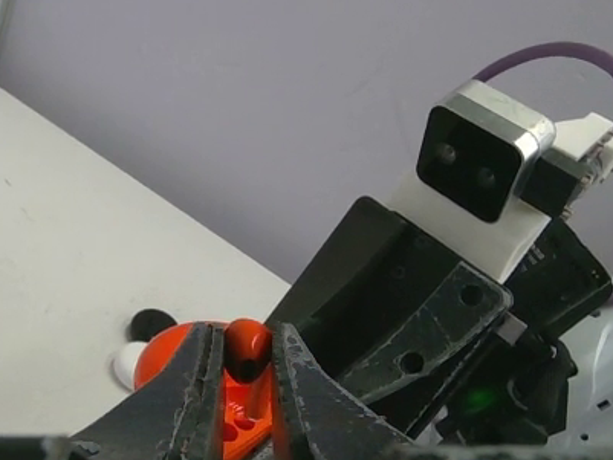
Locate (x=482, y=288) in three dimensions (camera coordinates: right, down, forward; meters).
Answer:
(0.062, 0.021, 0.220)

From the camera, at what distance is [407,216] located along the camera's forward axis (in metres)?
0.255

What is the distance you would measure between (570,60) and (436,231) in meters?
0.496

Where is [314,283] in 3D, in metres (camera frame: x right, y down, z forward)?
(0.003, 0.021, 0.231)

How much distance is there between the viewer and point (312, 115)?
0.738 m

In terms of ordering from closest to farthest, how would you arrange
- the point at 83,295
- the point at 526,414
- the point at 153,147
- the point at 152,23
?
the point at 526,414 → the point at 83,295 → the point at 152,23 → the point at 153,147

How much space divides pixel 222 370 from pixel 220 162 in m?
0.682

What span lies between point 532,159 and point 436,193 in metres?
0.041

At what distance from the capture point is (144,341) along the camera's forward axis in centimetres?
52.5

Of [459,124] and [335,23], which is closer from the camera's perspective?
[459,124]

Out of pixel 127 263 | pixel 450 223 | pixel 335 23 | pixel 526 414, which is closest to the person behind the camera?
pixel 450 223

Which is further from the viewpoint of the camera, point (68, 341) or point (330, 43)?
point (330, 43)

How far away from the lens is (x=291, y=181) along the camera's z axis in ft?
2.528

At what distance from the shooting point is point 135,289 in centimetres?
59.6

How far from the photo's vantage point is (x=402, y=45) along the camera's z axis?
2.271 feet

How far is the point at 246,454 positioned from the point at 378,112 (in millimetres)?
591

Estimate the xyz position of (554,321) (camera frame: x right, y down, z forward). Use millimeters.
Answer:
(123, 46, 308)

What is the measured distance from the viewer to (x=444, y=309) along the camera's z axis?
219 millimetres

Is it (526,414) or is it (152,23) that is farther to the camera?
(152,23)

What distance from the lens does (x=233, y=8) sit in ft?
2.365

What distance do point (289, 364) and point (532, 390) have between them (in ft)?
0.869

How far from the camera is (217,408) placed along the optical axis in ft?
0.349

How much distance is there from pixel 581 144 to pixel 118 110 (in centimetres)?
67.7
